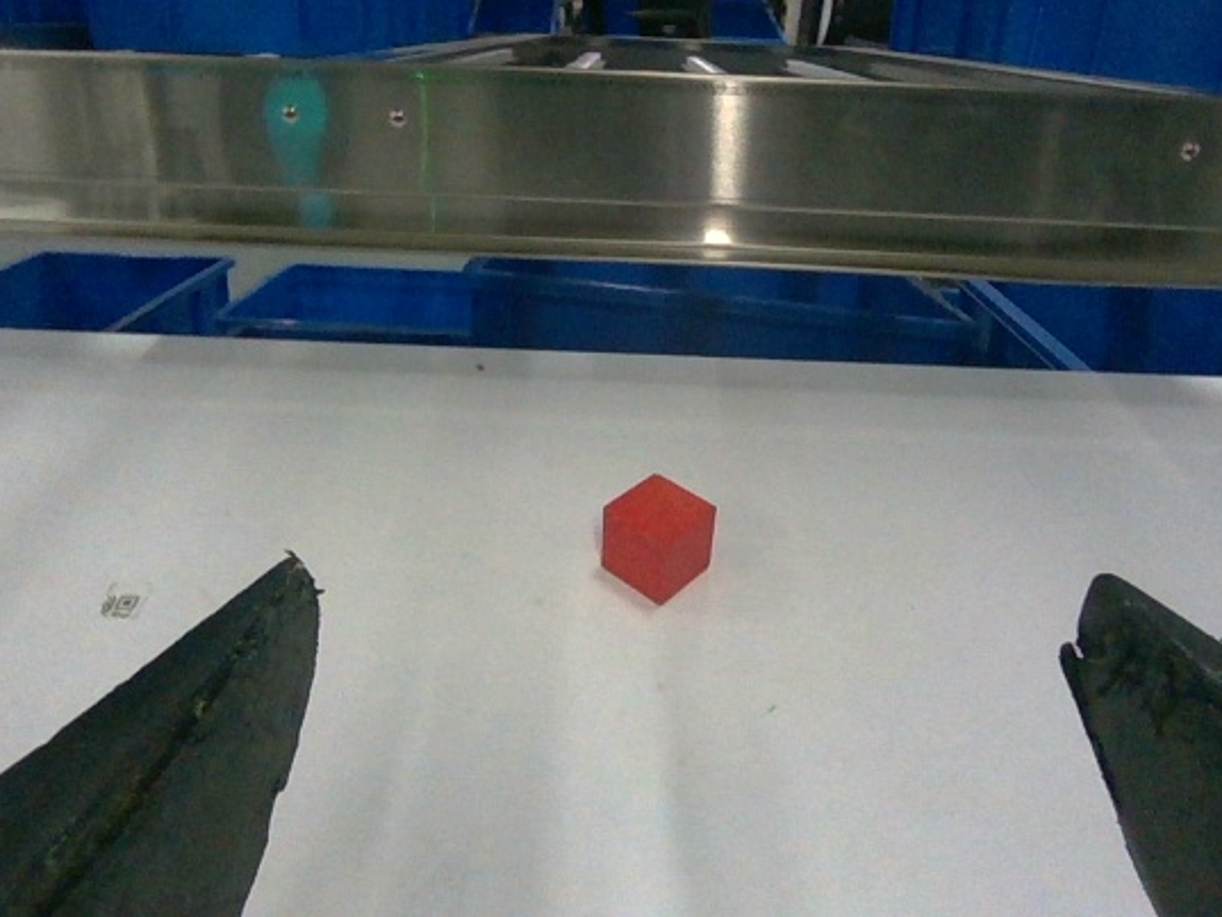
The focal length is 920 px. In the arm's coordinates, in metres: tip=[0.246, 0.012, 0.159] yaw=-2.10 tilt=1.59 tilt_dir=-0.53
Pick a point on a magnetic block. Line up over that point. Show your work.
Magnetic block: pixel (658, 535)
Where the gripper would land: below the picture
Gap right in the picture ≈ 0.010 m
Gap up in the picture ≈ 0.227 m
Picture right, in the arm's axes = (cos(yaw), sin(yaw)) = (cos(-2.10), sin(-2.10)) = (-0.505, -0.863)
Picture up, in the arm's axes = (-sin(yaw), cos(yaw)) = (0.863, -0.505)
Move = gap right × picture right + gap up × picture up = 0.010 × (-0.505, -0.863) + 0.227 × (0.863, -0.505) = (0.191, -0.123) m
New position = tip + move = (0.246, 0.012) + (0.191, -0.123) = (0.437, -0.111) m
Distance to move = √(0.191² + (-0.123)²) = 0.227 m
Already lined up (within 0.02 m)? 0.227 ≥ 0.02, so no
